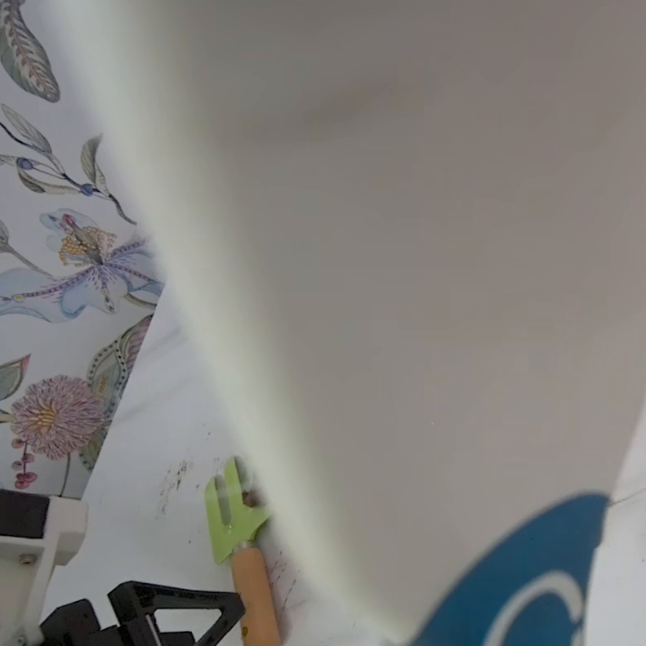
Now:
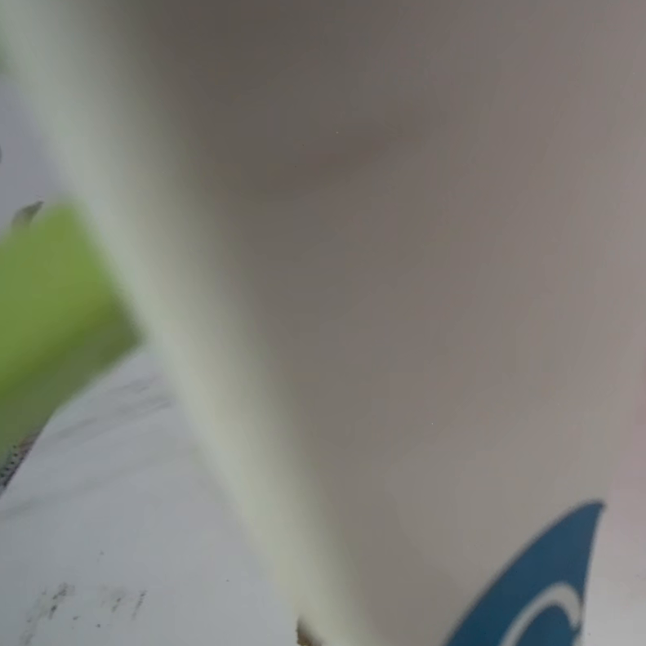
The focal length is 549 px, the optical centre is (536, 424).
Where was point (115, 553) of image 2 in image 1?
[220, 431]
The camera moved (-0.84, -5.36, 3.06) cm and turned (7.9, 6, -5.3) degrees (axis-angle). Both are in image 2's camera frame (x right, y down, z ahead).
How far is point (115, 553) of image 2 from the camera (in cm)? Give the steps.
Match in image 1: (220, 431)
Lens distortion: small, but non-square pixels can throw off triangulation
Depth: about 45.5 cm
